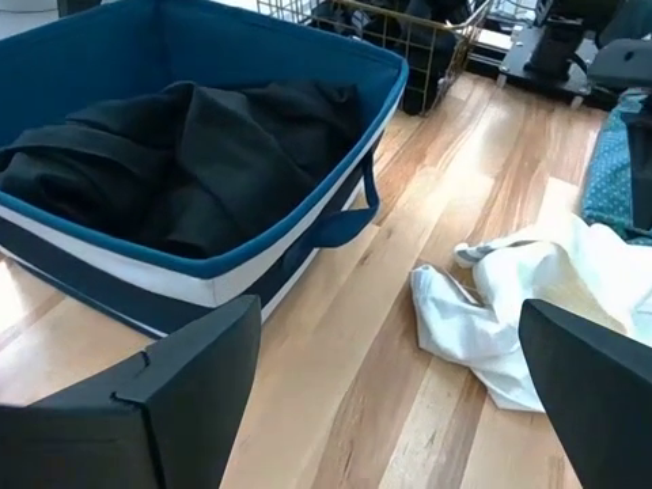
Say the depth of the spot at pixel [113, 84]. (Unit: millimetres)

432 mm.

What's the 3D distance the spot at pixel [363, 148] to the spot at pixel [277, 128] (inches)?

5.3 in.

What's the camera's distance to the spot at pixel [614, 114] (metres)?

0.571 m.

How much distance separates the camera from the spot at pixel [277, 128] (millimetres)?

399 mm.

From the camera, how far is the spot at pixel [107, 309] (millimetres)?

319 mm.

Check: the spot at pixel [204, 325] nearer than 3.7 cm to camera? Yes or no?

No.

